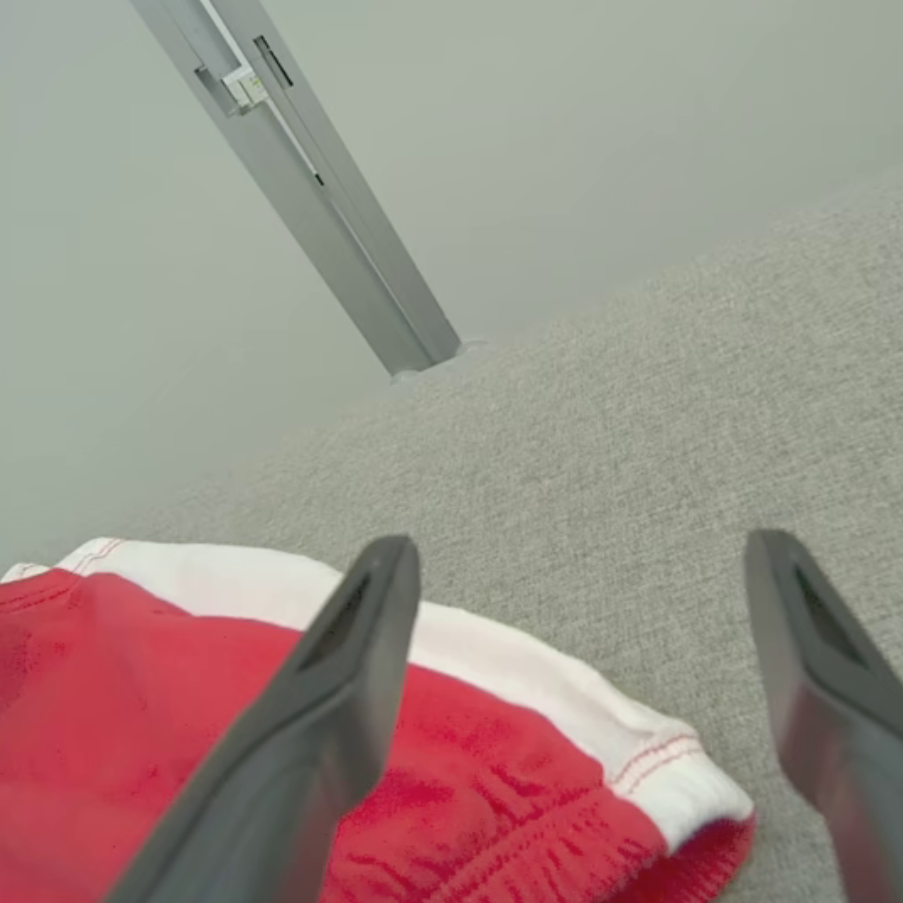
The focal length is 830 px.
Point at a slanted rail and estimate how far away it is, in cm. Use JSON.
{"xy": [265, 125], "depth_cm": 58.9}
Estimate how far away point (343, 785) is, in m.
0.082
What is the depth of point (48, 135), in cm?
59.2
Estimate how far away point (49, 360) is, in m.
0.705
